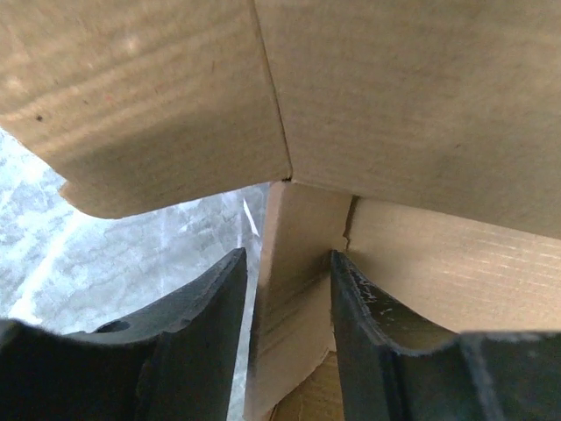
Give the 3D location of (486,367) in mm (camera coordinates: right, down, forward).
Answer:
(18, 13, 31)

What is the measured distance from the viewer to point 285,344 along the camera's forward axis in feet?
0.450

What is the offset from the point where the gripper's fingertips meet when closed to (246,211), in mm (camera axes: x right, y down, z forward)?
(-18, -18, 24)

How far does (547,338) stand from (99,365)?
0.158 ft

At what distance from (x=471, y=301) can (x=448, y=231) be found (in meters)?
0.032

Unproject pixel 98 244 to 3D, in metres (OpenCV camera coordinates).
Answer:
(-0.081, 0.015, 0.174)

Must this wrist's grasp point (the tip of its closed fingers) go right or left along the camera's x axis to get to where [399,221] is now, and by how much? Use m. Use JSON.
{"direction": "right", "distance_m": 0.044}

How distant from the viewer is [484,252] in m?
0.141

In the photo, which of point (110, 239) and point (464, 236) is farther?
point (110, 239)

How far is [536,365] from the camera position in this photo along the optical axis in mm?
31

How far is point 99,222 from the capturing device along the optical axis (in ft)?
0.569

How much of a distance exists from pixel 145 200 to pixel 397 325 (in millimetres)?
62

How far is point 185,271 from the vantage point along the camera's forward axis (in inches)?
6.90

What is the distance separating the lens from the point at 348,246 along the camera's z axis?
0.513 ft

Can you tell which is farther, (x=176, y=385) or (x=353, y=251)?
(x=353, y=251)

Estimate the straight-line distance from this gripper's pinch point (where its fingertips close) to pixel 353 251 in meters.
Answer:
0.028

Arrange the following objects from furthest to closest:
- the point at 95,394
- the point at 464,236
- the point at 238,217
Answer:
the point at 238,217 > the point at 464,236 > the point at 95,394

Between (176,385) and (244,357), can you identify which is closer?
(176,385)

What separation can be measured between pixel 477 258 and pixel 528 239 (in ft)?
0.062

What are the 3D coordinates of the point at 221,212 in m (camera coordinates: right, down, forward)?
(-0.026, 0.001, 0.174)

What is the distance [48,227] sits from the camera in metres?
0.173

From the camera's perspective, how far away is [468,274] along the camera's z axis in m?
0.145

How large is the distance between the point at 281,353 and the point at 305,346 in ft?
0.064

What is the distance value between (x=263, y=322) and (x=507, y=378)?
0.309 ft

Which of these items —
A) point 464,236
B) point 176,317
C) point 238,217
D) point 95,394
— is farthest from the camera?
point 238,217

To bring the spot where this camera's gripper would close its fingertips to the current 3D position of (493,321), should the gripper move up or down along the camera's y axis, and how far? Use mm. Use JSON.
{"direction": "down", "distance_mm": 27}

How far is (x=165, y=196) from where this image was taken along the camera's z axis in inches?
3.54
